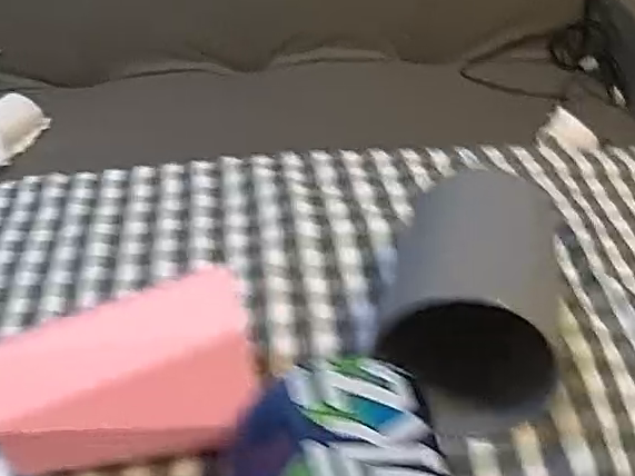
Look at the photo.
Can the hand, opened 10 centimeters, get around the grey cup @ x=495, y=369? Reply YES or NO.
=> YES.
What size is the grey cup @ x=495, y=369 along its longest edge, in centimeters?
=> It's about 11.0 centimeters long.
Which is the far one, the pink block @ x=142, y=375 or the grey cup @ x=495, y=369?
=> The grey cup is deeper.
